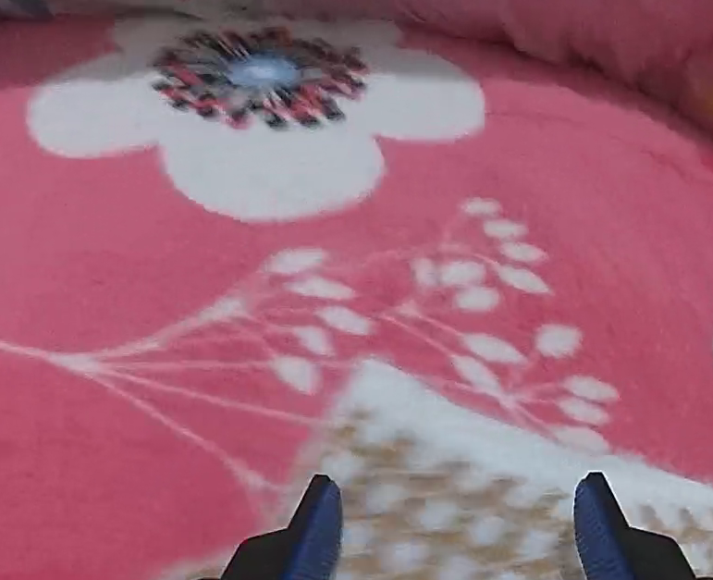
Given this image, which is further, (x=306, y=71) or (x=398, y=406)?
(x=306, y=71)

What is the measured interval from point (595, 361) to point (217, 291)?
0.14 m

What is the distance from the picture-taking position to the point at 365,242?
0.703 ft

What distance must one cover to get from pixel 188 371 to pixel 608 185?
22.9cm

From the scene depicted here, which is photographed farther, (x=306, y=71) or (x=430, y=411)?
(x=306, y=71)

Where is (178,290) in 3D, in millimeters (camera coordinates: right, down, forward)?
(-60, -1, 184)

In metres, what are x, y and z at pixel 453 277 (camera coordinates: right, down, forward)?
(0.036, -0.005, 0.210)

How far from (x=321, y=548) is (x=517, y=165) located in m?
0.22

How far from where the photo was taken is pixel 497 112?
303mm

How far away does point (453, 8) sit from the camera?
34.6cm

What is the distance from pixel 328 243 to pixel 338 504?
0.11 metres

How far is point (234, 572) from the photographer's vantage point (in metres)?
0.09

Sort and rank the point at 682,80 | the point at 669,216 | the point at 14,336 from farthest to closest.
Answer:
the point at 682,80
the point at 669,216
the point at 14,336

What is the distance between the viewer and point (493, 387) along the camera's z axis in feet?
0.58

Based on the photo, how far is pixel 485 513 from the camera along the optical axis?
12.7cm

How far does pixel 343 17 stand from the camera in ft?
1.20

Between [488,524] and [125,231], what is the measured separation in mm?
159

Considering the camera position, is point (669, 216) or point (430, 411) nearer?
point (430, 411)

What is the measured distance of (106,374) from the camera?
0.16m

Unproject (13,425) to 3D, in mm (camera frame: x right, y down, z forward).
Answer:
(-102, 35, 140)

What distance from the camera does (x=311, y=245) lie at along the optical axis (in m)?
0.21

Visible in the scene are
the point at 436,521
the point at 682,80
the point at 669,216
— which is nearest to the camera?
the point at 436,521

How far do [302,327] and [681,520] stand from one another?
0.425ft
